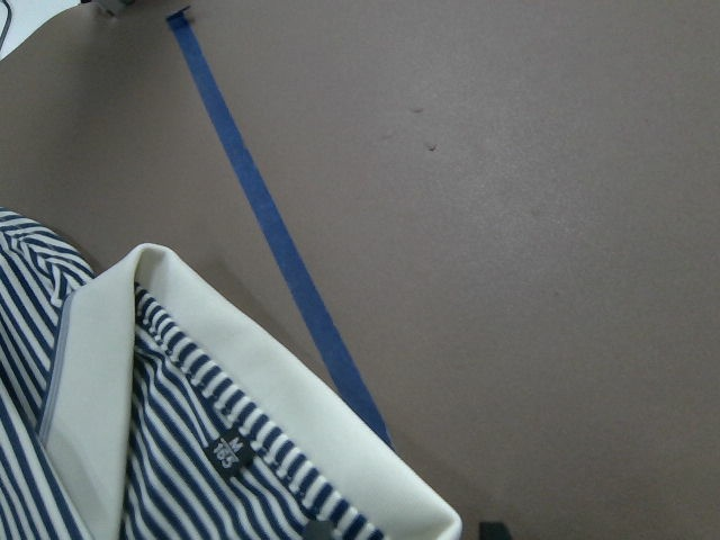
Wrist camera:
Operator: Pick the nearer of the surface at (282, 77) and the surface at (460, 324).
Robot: The surface at (460, 324).
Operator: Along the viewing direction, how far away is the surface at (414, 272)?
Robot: Approximately 19.5 cm.
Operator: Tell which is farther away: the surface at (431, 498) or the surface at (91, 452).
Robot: The surface at (91, 452).
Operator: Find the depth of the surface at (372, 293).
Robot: Approximately 19.6 cm.
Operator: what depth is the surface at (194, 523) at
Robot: Approximately 17.0 cm.
